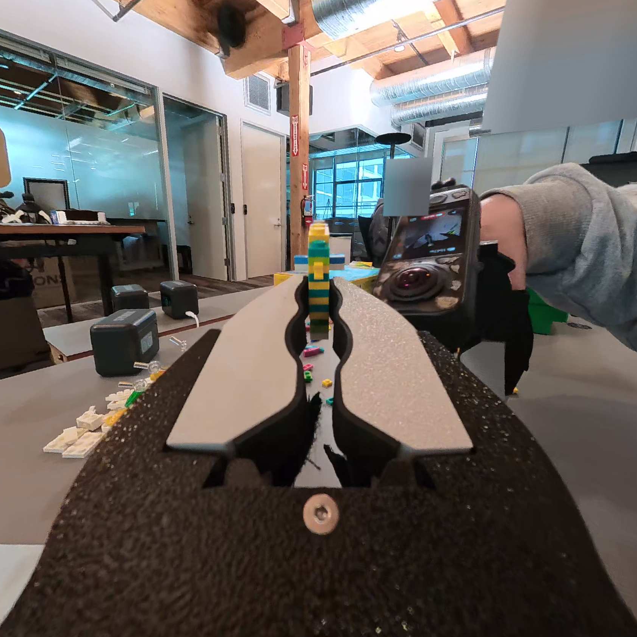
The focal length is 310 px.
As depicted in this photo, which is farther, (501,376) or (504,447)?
(501,376)

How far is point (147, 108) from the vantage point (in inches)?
135.16

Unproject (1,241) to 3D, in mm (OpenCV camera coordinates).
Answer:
(-1332, -330, 1262)

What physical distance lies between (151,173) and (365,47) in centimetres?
354.1

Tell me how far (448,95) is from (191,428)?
241.07 inches

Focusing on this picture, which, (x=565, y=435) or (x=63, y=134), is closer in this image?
(x=565, y=435)

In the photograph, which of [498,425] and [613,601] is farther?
[498,425]

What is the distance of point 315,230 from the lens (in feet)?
0.377

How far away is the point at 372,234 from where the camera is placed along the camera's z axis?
2299 millimetres

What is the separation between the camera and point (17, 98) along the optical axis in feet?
8.686

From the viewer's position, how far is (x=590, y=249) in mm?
209

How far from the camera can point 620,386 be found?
349 millimetres

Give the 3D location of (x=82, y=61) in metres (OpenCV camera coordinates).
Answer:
(-2.314, -2.522, 2.842)

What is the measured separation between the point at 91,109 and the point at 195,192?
1785 mm

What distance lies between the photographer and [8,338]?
16.17 inches

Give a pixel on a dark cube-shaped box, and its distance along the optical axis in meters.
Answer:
(123,344), 0.335 meters

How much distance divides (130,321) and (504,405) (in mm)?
367

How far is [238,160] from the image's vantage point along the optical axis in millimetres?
4451

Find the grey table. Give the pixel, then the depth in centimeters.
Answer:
(584, 450), 24.7 centimeters
